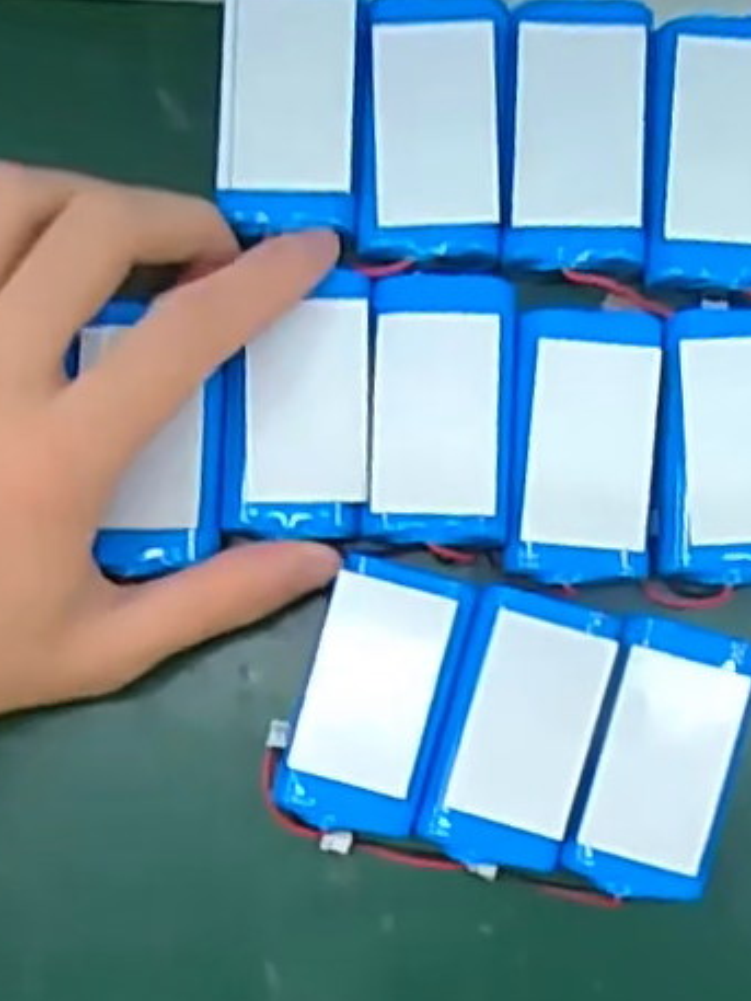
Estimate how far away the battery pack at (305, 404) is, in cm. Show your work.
Endpoints: (334, 269), (326, 541)
Real size: about 6.8 cm
Apparent size = sqrt((334 - 326)^2 + (541 - 269)^2) = 272 px
Focal length: about 1280 px
Distance = focal length * real size / apparent size = 1280 * 6.8 / 272 = 32.0 cm
